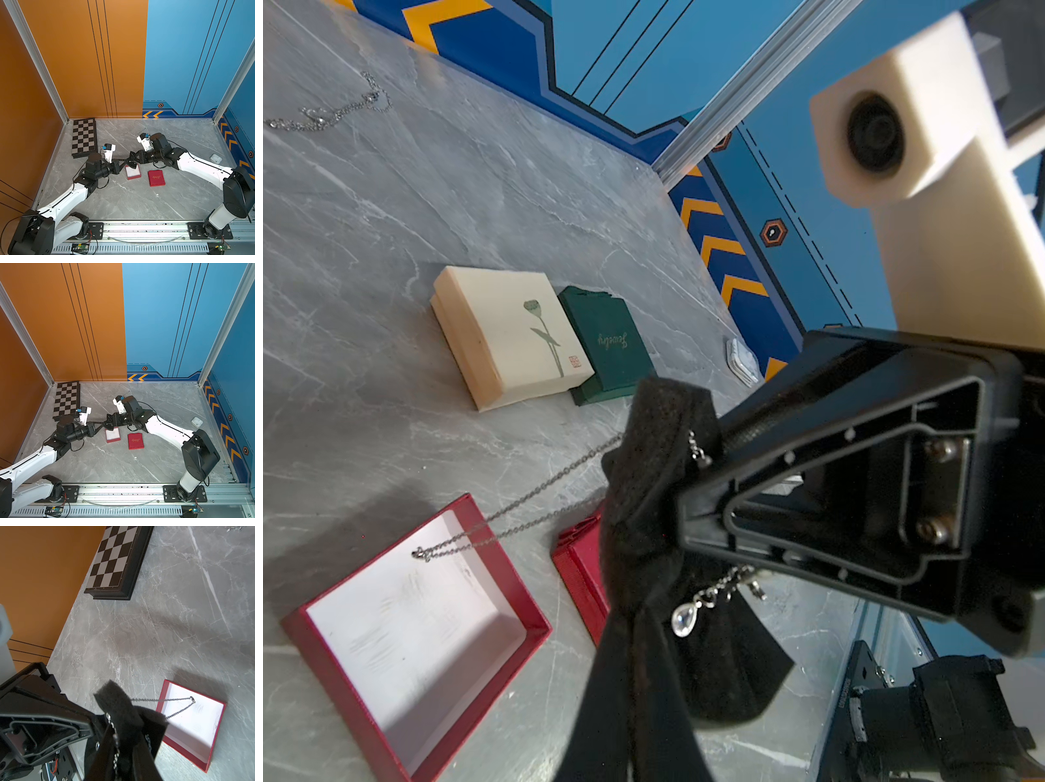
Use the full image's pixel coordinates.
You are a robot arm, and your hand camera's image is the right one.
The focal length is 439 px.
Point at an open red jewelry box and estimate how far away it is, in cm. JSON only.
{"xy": [340, 676], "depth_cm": 16.8}
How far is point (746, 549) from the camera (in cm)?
11.6
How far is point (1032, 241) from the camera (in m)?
0.106
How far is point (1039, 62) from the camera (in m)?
0.104
